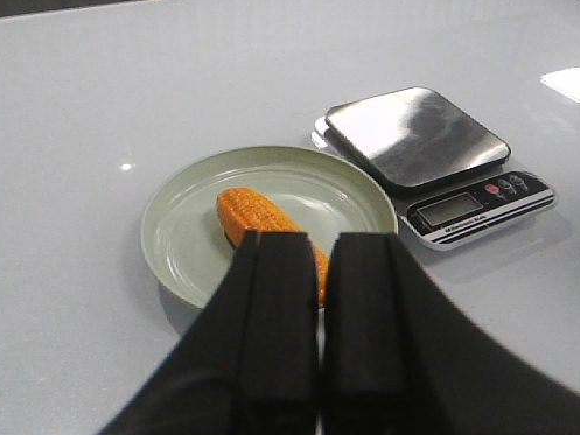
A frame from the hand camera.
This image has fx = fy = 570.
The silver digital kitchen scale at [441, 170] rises 40 millimeters from the table.
